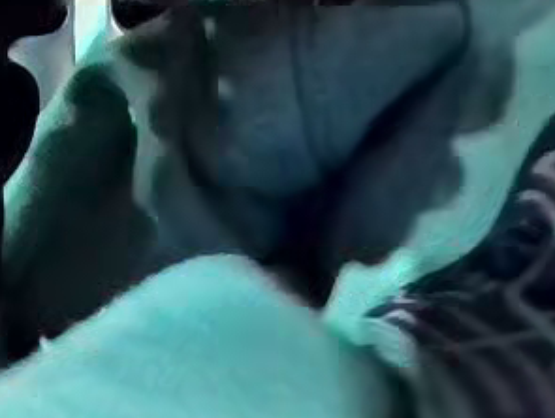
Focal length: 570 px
Operator: Which is nearest the camera out of point (315, 110) and point (237, 307)?
Robot: point (237, 307)
Operator: Point (554, 373) is how far from point (315, 110)?
Robot: 4.2 centimetres
Operator: From point (264, 298), how far is point (533, 302)?
Robot: 2.7 centimetres
Operator: Who's closer to the camera, point (31, 383) or point (533, 302)?
Robot: point (31, 383)
Operator: How far is point (264, 298) from me, looking through this camera?
Robot: 4.8 centimetres
Operator: From the camera, how far is point (554, 373)?
Robot: 5.2 centimetres
Operator: how far point (232, 385) from point (237, 307)
Robot: 0.6 centimetres
